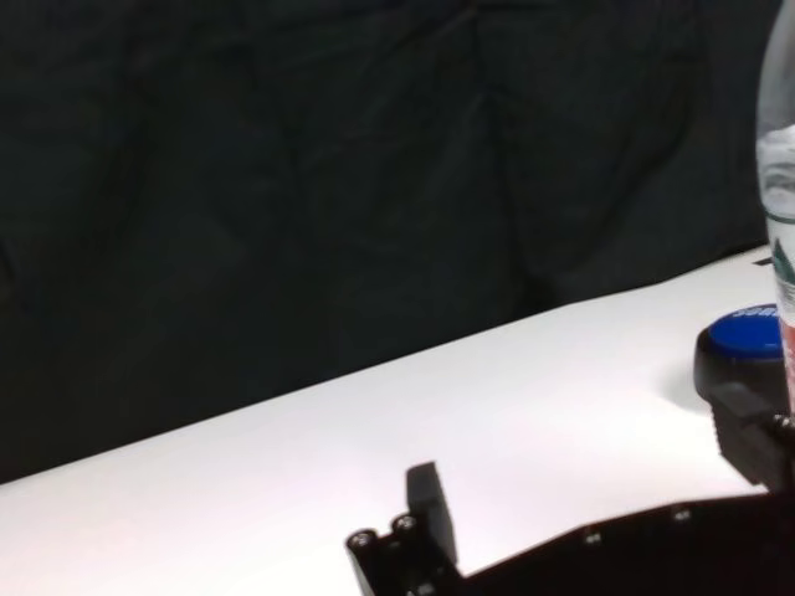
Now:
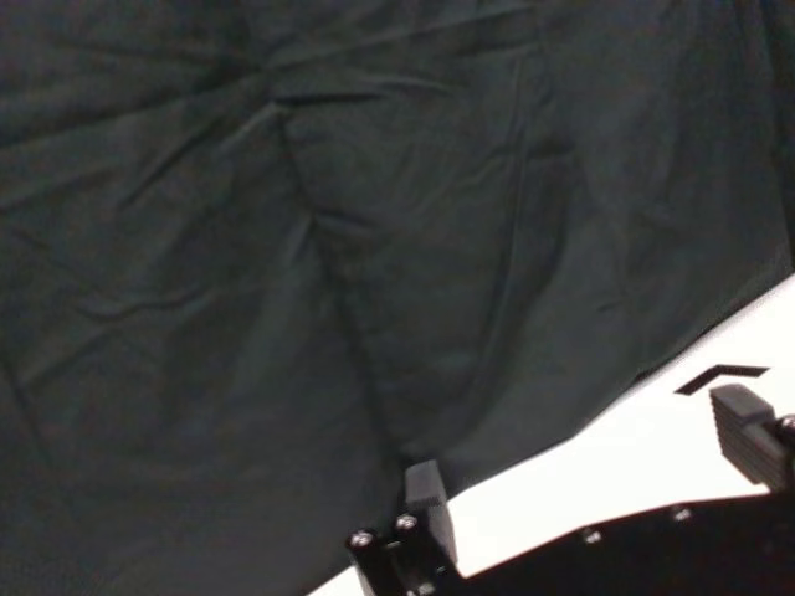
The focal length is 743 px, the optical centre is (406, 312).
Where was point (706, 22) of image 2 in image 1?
out of view
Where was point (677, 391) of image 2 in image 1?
[755, 263]
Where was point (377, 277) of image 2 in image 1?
[526, 141]
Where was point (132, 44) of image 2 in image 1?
out of view
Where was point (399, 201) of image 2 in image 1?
[551, 87]
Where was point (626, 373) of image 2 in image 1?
[718, 245]
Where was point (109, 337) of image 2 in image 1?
[348, 153]
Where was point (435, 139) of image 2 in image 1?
[586, 43]
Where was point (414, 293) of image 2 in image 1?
[552, 157]
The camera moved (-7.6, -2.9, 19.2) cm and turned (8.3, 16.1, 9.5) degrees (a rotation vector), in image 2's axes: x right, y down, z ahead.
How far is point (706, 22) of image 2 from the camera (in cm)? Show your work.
Match in image 1: out of view, so can't triangulate
Estimated depth: about 51.5 cm
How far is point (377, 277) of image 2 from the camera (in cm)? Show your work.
Match in image 1: (526, 141)
Lens distortion: small
Corrected for the turn = (526, 141) rotated by (-8.3, -16.1, -9.5) degrees = (296, 252)
Parallax in x = 296 - 377 = -81 px
Pixels from centre = 296 - 406 = -110 px
Depth = (focal length * move right - pixels from centre * move ahead) / parallax = (743 * (-7.6) - (-110) * 19.2) / (-81) = (-5646.8 - (-2112)) / (-81) = -3534.8 / (-81) = 43.6 cm
